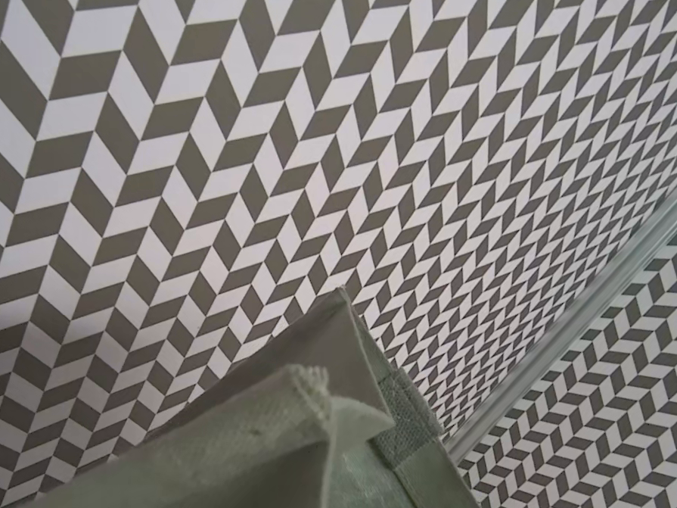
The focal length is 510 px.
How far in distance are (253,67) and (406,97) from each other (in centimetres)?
12.4

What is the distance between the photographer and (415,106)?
39.7cm

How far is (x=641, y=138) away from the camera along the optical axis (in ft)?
2.041

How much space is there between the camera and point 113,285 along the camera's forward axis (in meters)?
0.314

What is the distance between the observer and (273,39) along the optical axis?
303 millimetres

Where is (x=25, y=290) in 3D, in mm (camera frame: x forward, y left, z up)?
(278, 185, -20)

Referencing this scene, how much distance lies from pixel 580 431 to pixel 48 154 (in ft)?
2.520

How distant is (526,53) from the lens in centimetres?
43.8

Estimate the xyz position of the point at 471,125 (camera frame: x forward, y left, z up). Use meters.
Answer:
(0.446, -0.100, 0.088)

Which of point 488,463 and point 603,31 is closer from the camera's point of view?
point 603,31

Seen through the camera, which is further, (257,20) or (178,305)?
(178,305)

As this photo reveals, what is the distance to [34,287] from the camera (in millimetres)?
281

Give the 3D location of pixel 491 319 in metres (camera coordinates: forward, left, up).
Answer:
(0.668, -0.186, -0.083)

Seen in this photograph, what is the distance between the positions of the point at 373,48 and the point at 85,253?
212 mm

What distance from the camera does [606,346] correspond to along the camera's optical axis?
773 mm

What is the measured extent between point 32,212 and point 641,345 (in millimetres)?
764

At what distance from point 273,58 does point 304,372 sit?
0.256 metres

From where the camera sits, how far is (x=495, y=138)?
0.471 meters

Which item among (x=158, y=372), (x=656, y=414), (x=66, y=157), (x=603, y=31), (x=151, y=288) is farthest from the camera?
(x=656, y=414)

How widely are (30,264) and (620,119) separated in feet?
1.801

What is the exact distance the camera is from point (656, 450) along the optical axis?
0.711 metres

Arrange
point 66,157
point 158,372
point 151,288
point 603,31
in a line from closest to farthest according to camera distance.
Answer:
1. point 66,157
2. point 151,288
3. point 158,372
4. point 603,31

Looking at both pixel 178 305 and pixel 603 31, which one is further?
pixel 603 31
